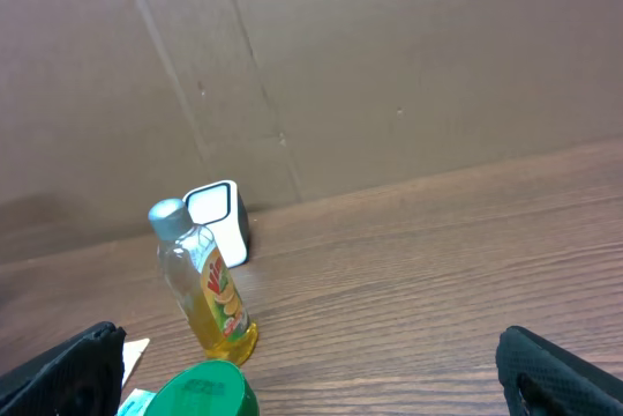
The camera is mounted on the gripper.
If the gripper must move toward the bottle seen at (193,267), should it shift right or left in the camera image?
Left.
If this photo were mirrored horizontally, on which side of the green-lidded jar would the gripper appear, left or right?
Left.
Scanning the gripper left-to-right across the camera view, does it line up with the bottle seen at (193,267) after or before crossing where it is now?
Before.
